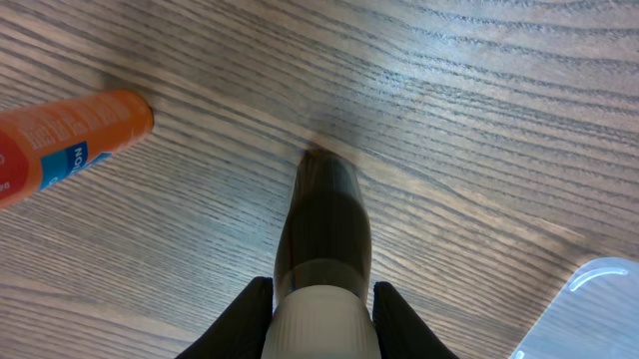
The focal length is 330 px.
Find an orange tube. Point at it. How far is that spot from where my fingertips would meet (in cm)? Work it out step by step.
Where the fingertips would meet: at (318, 295), depth ≈ 9.5 cm
Orange tube: at (61, 135), depth ≈ 10.9 cm
Ahead = object depth - fingertip depth = 10.9 - 9.5 = 1.4 cm
Right of the fingertips ≈ -8.7 cm
Down from the fingertips ≈ -4.9 cm
Distance = sqrt(ahead^2 + right^2 + down^2) = sqrt(1.4^2 + (-8.7)^2 + (-4.9)^2) = 10.1 cm
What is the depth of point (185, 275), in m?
0.20
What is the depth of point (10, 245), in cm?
19.6
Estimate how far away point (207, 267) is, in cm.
19.7
